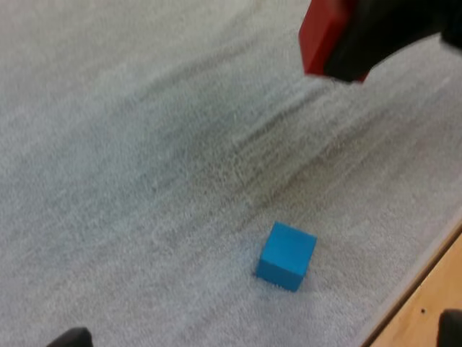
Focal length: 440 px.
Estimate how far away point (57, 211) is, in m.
0.344
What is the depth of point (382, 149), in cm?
39.6
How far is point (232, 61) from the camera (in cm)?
43.1
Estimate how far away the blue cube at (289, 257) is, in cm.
30.6
